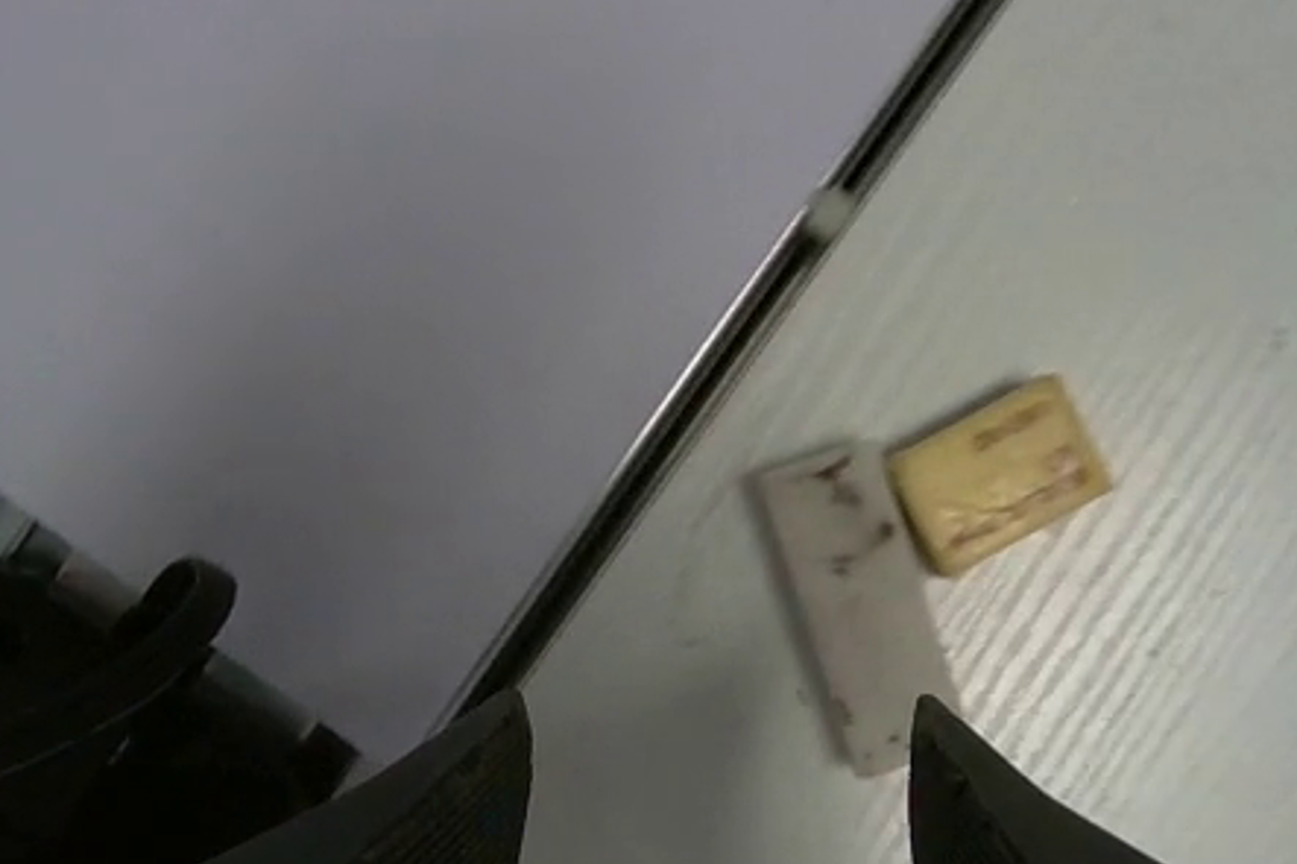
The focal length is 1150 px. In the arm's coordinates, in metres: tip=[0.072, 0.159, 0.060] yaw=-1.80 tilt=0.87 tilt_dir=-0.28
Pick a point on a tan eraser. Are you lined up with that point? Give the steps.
Tan eraser: at (1011, 467)
Going straight down, the gripper lands at: (708, 684)
Offset right in the image: about 0.050 m
Offset up in the image: about 0.037 m
Image right, in the arm's axes = (cos(yaw), sin(yaw)) = (cos(-1.80), sin(-1.80)) = (-0.227, -0.974)
Image up, in the arm's axes = (-sin(yaw), cos(yaw)) = (0.974, -0.227)
Move = offset right * image right + offset up * image up = 0.050 * (-0.227, -0.974) + 0.037 * (0.974, -0.227) = (0.025, -0.057) m
New position = tip + move = (0.072, 0.159) + (0.025, -0.057) = (0.097, 0.102) m
Distance to move = sqrt(0.025^2 + (-0.057)^2) = 0.062 m
Lined up (within 0.02 m)? 0.062 >= 0.02, so no
